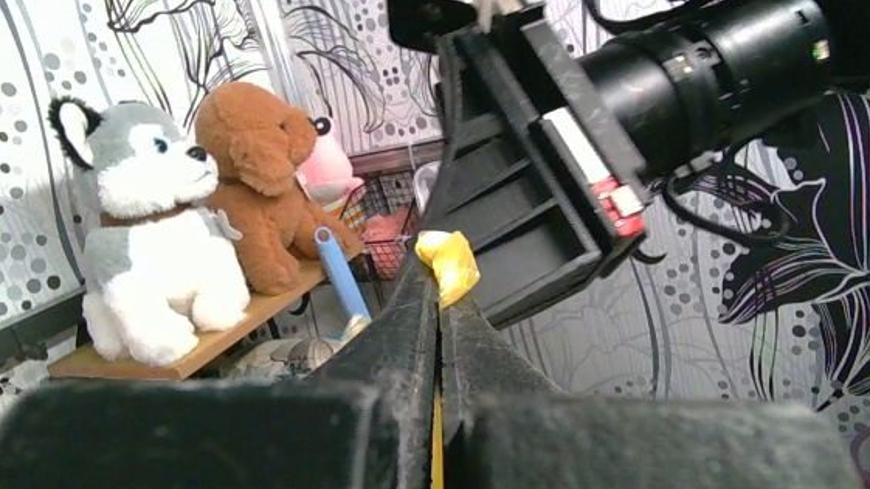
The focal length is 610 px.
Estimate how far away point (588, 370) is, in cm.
88.7
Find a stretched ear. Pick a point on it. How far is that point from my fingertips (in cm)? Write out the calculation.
Where the fingertips would meet: pixel (437, 279), depth ≈ 15.0 cm
Stretched ear: pixel (75, 120), depth ≈ 50.3 cm
Forward = object depth - fingertip depth = 50.3 - 15.0 = 35.3 cm
Right of the fingertips ≈ -30.9 cm
Down from the fingertips ≈ -9.6 cm
Straight-line distance = √(forward² + right² + down²) = √(35.3² + (-30.9)² + (-9.6)²) = 47.9 cm
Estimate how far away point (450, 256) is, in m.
0.13
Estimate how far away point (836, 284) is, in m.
0.68
